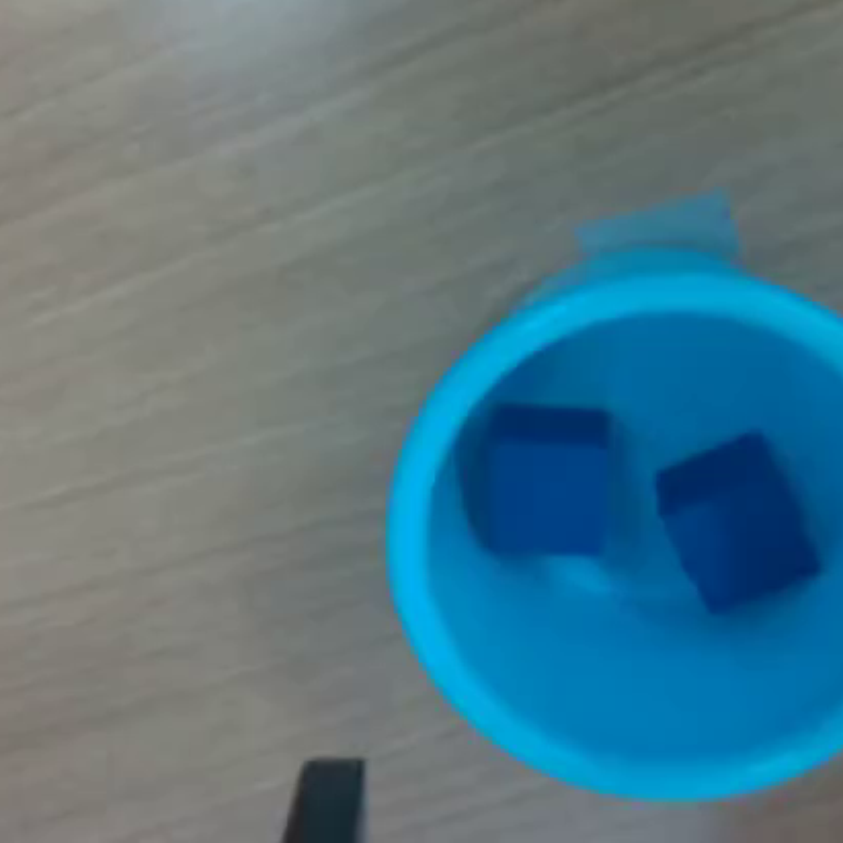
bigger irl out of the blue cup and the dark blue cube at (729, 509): the blue cup
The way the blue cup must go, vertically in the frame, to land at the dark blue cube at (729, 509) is up.
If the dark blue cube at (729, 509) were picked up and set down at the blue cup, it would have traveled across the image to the left.
